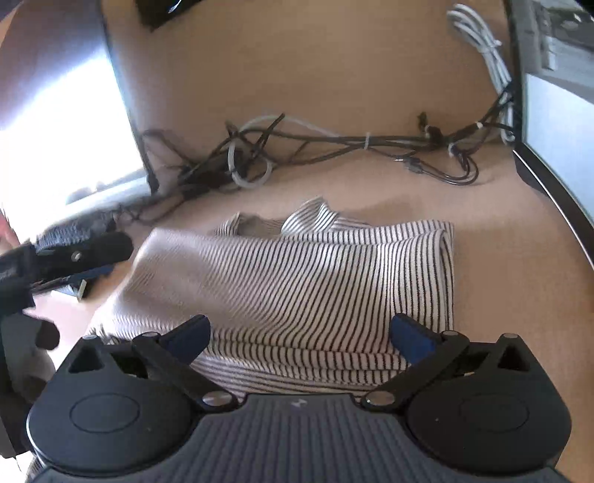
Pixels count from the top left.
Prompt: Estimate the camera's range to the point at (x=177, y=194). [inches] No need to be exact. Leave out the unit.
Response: 16

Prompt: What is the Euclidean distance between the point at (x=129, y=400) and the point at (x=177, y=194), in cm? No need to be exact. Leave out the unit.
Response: 42

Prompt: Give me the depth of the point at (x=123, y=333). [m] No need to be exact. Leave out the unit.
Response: 0.15

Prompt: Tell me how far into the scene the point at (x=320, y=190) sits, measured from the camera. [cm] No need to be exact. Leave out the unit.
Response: 31

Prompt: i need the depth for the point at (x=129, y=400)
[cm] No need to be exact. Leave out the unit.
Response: 5

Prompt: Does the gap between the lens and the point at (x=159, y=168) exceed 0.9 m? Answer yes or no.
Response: no

